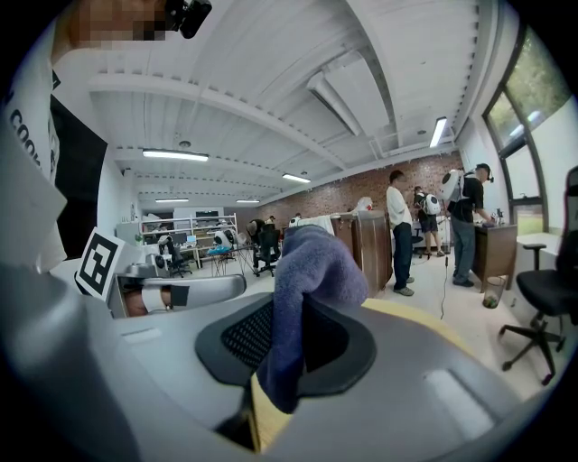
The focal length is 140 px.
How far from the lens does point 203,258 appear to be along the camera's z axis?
4208mm

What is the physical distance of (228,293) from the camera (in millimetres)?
116

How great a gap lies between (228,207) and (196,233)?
1.505m

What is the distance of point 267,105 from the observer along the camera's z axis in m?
1.606

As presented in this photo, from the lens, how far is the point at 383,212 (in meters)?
1.384

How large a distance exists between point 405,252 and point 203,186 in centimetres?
527.6

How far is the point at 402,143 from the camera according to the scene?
2.395 m

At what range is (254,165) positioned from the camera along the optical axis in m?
3.431

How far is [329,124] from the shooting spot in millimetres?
2173

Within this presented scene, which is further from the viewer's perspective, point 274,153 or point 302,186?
point 302,186

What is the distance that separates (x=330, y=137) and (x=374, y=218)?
7.473 ft

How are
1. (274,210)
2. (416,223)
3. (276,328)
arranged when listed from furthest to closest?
(274,210), (416,223), (276,328)

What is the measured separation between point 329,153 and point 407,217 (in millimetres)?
2523

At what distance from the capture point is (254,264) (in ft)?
10.224

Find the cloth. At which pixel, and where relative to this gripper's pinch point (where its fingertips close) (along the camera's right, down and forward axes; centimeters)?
(308,271), offset (2.0, -2.0, -1.3)

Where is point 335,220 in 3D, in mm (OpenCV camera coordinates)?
(301, -26, 877)

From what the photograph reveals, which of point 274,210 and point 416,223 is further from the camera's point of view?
point 274,210

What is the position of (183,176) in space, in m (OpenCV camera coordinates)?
(-3.000, -1.358, 3.128)
